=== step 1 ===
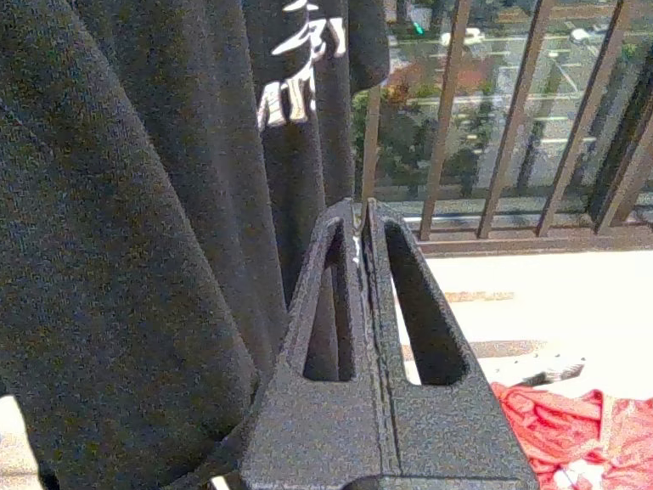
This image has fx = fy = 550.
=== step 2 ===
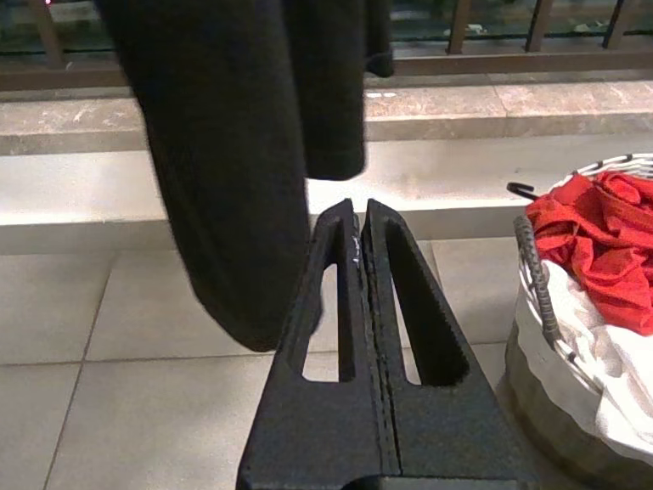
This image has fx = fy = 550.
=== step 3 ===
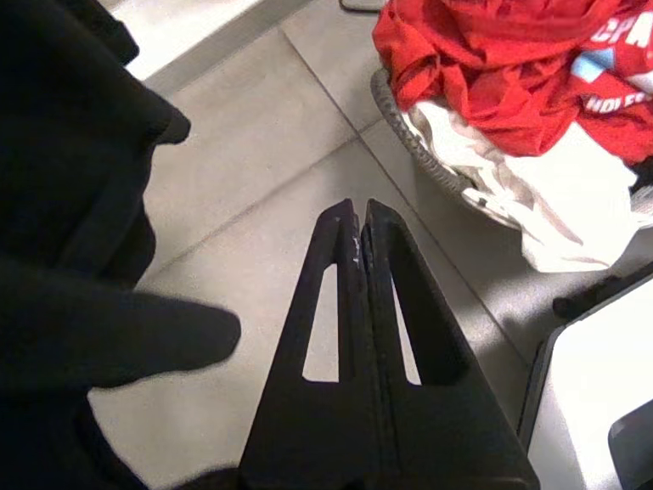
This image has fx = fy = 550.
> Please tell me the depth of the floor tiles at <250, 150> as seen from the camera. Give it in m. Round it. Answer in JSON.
{"estimate_m": 0.86}
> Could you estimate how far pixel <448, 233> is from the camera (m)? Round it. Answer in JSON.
{"estimate_m": 0.80}
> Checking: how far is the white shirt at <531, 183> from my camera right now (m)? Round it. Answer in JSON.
{"estimate_m": 0.47}
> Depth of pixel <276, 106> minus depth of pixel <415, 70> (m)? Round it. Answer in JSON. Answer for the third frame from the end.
{"estimate_m": -0.63}
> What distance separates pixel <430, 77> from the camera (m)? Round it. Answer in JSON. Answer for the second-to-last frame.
{"estimate_m": 0.91}
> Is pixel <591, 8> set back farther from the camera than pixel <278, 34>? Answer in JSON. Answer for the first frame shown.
{"estimate": true}
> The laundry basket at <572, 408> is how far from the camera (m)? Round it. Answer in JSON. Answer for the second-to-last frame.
{"estimate_m": 0.55}
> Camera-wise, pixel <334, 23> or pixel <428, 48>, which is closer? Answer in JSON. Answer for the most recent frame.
{"estimate": "pixel <428, 48>"}
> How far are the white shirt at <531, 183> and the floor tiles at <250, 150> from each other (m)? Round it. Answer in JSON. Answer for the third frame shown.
{"estimate_m": 0.50}
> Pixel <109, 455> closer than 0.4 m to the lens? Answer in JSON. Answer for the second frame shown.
{"estimate": false}
